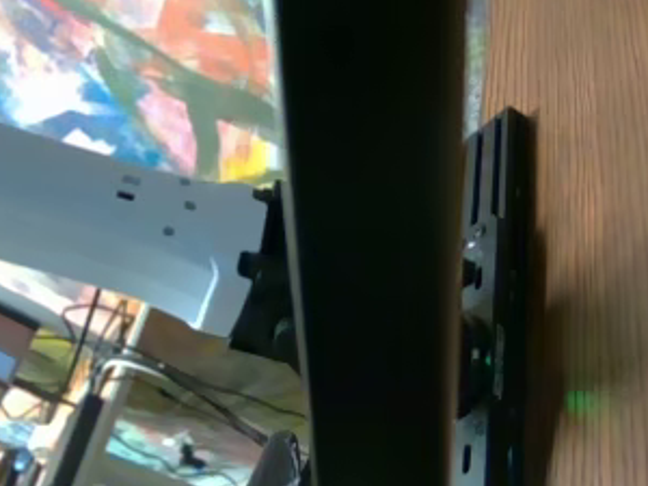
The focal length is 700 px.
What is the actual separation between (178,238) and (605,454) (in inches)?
8.72

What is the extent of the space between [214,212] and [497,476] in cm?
19.2

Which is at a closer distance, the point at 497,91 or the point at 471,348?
the point at 471,348

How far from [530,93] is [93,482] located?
1258 millimetres

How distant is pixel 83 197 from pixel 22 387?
1.972 metres

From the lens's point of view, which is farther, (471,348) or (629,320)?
(471,348)

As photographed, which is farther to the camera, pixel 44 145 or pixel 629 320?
pixel 629 320

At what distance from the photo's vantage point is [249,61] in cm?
102.7

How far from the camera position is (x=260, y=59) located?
1.019m

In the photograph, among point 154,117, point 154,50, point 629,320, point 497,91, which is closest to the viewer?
point 629,320

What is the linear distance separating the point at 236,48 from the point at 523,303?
2.351 feet

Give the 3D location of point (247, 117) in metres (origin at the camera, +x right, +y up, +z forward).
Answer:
(-0.124, 0.203, 1.127)

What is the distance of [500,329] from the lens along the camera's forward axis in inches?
15.62

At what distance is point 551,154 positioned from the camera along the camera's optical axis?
47.0 centimetres

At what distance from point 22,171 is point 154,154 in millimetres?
962

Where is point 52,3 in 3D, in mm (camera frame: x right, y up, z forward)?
(-395, 349, 1000)

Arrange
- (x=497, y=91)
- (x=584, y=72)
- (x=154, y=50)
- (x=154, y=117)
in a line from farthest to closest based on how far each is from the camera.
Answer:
(x=154, y=117)
(x=154, y=50)
(x=497, y=91)
(x=584, y=72)

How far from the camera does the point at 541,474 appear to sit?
1.174ft

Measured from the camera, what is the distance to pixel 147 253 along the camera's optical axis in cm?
31.9

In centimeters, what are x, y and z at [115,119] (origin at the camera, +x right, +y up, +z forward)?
(-35.8, 21.2, 118.9)

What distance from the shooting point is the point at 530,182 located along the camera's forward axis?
480 mm

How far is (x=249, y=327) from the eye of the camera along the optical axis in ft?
1.076

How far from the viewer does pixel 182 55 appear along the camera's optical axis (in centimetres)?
103.8
